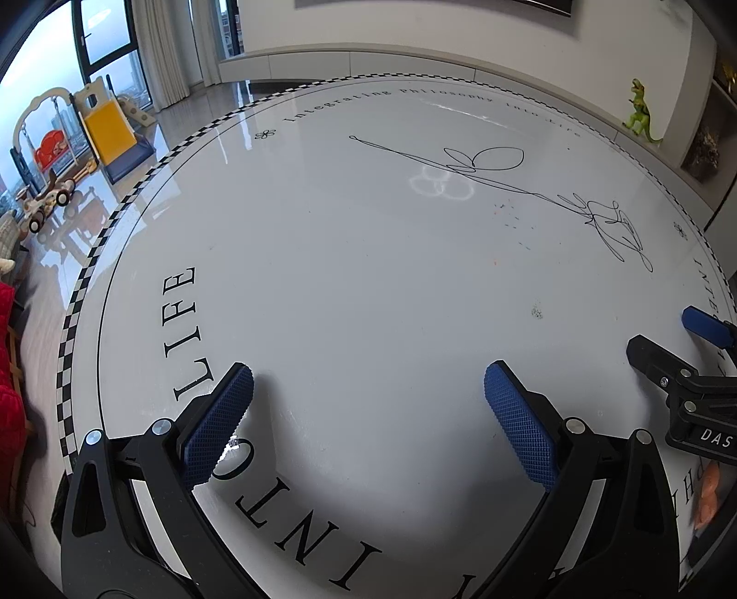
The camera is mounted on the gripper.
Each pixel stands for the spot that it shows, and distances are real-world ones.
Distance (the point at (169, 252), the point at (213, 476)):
14.2 centimeters
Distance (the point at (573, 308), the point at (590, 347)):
2.5 centimeters
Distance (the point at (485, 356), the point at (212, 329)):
13.0 centimeters
